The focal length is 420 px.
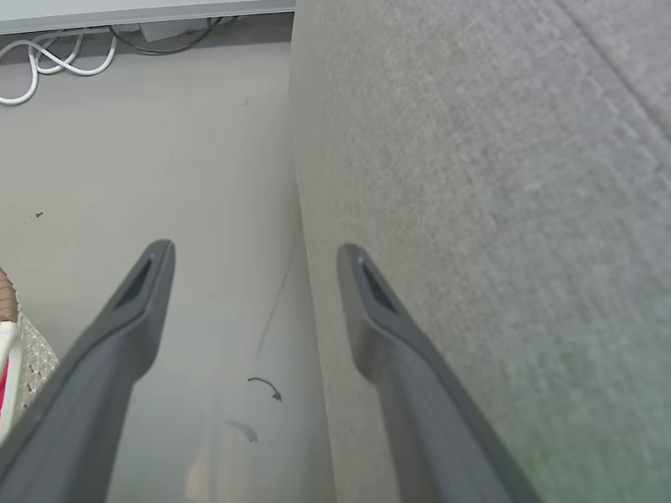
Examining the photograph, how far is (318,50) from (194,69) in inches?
17.20

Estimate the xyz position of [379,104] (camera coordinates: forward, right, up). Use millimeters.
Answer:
(156, 16, 54)

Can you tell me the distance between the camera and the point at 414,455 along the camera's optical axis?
6.7 cm

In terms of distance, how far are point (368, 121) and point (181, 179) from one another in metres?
0.37

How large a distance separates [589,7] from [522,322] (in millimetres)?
76

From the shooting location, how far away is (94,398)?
6.2cm

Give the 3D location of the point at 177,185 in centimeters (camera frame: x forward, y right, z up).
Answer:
(46.9, -18.9, 7.9)

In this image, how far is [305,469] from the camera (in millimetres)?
338

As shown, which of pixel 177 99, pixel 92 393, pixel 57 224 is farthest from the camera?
pixel 177 99

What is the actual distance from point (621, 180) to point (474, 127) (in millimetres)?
38

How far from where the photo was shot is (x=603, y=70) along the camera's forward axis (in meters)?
0.10

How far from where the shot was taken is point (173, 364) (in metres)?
0.36

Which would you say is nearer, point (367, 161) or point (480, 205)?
point (480, 205)

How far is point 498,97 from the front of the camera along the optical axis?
11.0 cm

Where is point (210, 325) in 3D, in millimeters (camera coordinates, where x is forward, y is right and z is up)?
(387, -121, -72)

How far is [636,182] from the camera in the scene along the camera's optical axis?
85 millimetres

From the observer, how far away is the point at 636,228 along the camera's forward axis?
3.27 inches

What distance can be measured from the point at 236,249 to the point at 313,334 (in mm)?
122

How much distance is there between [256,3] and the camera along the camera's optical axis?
56.5 centimetres

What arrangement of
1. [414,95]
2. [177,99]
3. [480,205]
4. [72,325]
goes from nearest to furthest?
[480,205], [414,95], [72,325], [177,99]

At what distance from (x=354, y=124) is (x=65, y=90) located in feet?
1.85

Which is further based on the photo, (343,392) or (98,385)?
(343,392)

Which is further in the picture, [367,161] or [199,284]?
[199,284]
